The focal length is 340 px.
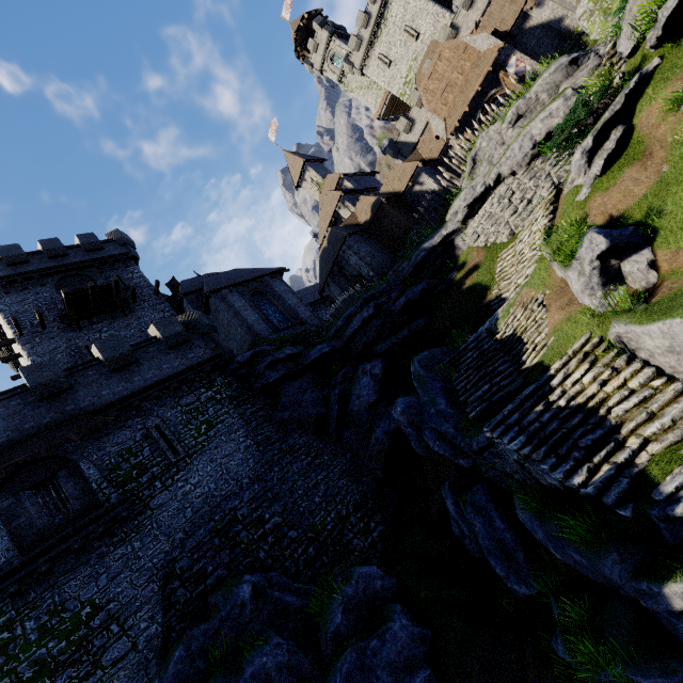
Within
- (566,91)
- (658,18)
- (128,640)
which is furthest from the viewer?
(566,91)

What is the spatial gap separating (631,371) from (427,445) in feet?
27.8

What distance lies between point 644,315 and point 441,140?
2557 cm

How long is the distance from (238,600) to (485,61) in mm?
33031

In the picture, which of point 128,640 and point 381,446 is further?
point 381,446

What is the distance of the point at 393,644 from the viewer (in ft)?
34.6

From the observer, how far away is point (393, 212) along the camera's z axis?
2883 cm

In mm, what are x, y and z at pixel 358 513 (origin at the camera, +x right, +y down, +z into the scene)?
(824, 8588, 17016)

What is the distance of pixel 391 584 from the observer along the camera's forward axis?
42.4 ft

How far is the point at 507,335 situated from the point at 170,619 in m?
16.8

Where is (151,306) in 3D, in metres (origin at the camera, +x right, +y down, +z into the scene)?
(-15.61, -2.84, 27.98)

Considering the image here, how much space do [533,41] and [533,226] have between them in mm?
19051

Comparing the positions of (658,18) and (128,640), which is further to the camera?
(128,640)

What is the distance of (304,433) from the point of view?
1922 centimetres

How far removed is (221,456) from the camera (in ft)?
56.9

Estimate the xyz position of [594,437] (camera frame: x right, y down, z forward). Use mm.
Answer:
(5793, 2183, 7805)

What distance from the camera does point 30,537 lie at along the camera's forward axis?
1322cm

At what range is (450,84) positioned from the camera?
25422mm

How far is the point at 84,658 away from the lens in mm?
11594

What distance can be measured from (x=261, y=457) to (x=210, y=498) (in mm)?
3095

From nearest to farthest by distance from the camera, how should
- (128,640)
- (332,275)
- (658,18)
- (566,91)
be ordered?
(658,18) < (128,640) < (566,91) < (332,275)

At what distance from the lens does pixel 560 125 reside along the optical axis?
11.6 metres

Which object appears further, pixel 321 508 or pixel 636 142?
pixel 321 508
